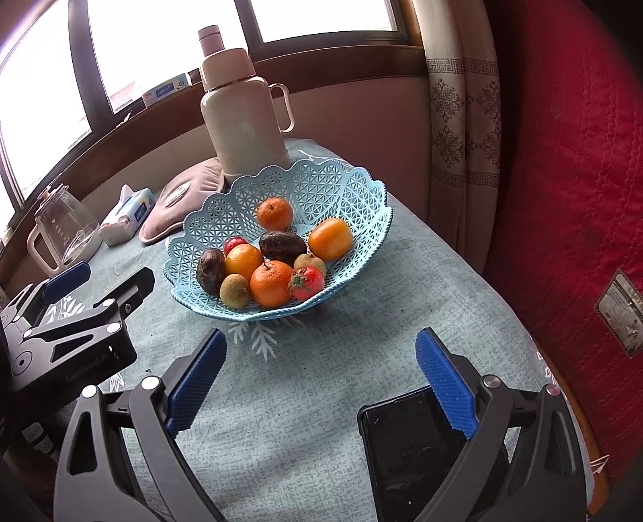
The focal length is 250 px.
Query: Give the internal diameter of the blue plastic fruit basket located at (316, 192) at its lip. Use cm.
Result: roughly 20.6 centimetres
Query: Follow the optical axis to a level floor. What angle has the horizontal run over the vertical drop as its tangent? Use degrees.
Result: roughly 48 deg
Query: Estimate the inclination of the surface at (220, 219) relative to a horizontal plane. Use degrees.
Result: roughly 55 deg
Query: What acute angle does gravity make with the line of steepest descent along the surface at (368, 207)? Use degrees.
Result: roughly 39 deg
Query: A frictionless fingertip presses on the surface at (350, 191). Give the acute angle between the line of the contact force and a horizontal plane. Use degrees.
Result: roughly 34 deg
